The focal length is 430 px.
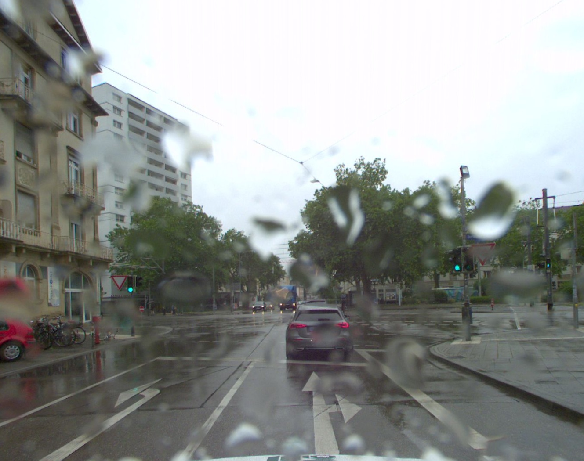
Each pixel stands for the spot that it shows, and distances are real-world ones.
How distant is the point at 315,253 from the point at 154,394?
5571cm

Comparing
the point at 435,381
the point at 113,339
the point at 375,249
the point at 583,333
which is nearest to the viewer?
the point at 435,381

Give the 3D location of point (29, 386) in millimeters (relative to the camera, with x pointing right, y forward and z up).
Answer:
(-7952, 12415, -4652)

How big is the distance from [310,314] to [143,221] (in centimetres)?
7145

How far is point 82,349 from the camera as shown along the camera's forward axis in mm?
15956

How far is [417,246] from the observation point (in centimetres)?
5367

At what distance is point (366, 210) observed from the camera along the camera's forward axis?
5705 cm

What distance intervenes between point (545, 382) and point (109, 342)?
712 inches

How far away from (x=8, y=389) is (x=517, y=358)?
1363 centimetres

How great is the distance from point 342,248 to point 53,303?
36597mm

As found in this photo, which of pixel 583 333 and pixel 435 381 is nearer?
pixel 435 381

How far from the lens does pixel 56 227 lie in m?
25.6

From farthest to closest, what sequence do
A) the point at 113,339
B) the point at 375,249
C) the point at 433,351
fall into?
the point at 375,249, the point at 113,339, the point at 433,351

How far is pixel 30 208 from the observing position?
936 inches

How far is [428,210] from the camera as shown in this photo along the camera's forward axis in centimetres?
5564

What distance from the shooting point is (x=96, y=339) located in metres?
17.1

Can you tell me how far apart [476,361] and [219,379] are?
17.9 feet

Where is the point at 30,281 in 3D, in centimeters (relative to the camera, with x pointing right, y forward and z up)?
(-1433, 2325, -279)

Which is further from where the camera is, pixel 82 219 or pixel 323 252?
pixel 323 252

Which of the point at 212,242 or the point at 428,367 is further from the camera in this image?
the point at 212,242

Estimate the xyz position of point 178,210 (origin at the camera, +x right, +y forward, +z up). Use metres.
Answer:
(-21.05, 80.35, 3.30)

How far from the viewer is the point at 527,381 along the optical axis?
660 centimetres

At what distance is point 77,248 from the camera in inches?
1020
